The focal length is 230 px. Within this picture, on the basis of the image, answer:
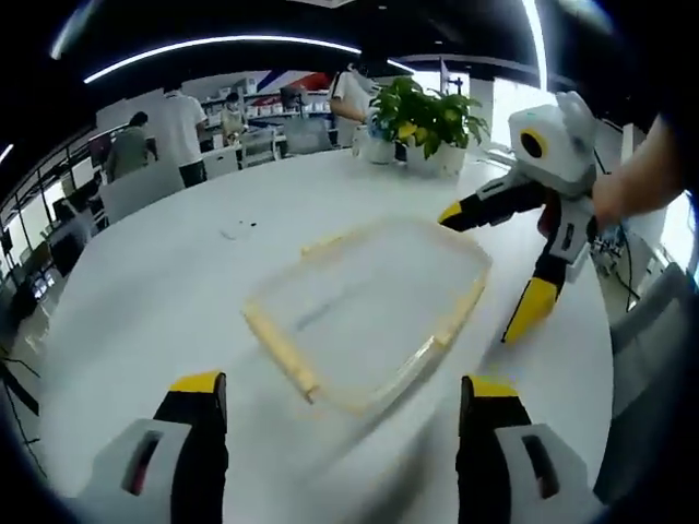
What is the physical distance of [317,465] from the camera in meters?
0.109

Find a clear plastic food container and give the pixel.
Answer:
(366,311)

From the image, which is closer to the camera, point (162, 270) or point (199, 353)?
point (199, 353)

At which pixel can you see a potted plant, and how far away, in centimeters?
(421, 120), 54.7 centimeters

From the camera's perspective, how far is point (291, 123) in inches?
82.47

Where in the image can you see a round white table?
(142, 295)

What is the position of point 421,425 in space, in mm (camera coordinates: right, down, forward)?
(52, 109, 130)

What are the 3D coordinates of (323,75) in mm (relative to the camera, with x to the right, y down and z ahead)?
(-577, -4756, 4169)

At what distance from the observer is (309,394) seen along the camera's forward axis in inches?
3.53

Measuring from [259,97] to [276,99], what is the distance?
1.416ft

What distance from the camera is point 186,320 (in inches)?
8.09

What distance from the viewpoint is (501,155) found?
279.5 centimetres

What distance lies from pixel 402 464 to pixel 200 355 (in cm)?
19.0

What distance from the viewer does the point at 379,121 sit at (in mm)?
683

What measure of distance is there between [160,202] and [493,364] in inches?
39.07

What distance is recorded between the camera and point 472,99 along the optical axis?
48.3 cm

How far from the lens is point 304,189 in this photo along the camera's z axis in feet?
1.791

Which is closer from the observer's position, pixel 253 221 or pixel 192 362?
pixel 192 362

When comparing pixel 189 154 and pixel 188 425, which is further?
pixel 189 154

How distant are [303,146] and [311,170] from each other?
183.9 centimetres
